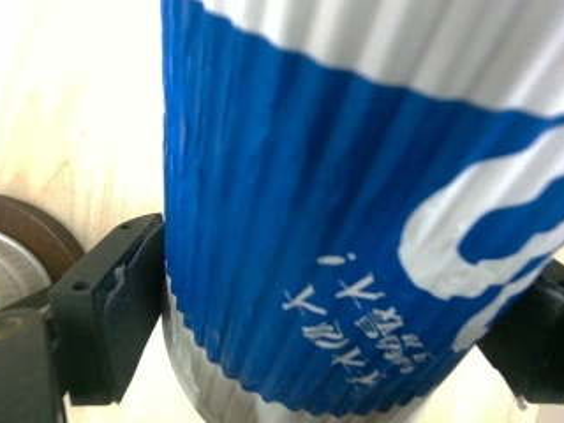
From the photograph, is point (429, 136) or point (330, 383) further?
point (330, 383)

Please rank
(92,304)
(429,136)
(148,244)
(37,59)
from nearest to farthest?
(429,136) → (92,304) → (148,244) → (37,59)

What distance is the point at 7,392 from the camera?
0.049 metres

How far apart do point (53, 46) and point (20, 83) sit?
0.075 ft

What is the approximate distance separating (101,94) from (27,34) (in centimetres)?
4.3

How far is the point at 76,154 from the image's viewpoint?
17.1cm

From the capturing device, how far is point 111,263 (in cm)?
7.4

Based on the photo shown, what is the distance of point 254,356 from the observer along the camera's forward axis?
66 mm

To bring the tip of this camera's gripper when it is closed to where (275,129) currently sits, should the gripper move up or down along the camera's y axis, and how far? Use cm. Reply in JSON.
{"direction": "up", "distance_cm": 1.7}

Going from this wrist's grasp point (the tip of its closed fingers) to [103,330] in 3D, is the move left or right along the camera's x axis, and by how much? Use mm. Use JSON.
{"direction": "left", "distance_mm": 37}

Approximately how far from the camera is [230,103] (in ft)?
0.148

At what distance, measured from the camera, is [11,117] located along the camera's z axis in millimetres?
169

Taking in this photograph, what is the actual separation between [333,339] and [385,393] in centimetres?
1.9

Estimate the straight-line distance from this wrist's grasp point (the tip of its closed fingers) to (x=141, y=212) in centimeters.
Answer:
9.2

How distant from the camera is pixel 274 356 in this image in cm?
6.5

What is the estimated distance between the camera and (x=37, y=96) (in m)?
0.169

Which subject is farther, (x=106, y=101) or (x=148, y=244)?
(x=106, y=101)

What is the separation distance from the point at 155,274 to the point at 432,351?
6.1cm

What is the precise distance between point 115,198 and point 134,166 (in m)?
0.017

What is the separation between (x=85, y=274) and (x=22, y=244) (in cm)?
11.7

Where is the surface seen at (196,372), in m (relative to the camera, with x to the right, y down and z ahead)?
(-0.018, 0.033, 0.078)

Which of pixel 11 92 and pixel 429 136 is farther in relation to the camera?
pixel 11 92

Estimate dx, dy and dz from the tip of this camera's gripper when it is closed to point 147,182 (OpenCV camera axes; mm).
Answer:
(-67, -21, 59)

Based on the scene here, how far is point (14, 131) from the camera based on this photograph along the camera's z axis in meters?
0.169

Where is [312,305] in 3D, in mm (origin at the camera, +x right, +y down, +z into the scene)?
(5, 14, 58)

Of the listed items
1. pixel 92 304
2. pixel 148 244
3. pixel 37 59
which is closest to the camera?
pixel 92 304

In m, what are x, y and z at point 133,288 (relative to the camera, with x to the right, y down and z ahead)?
(-0.031, 0.016, 0.078)
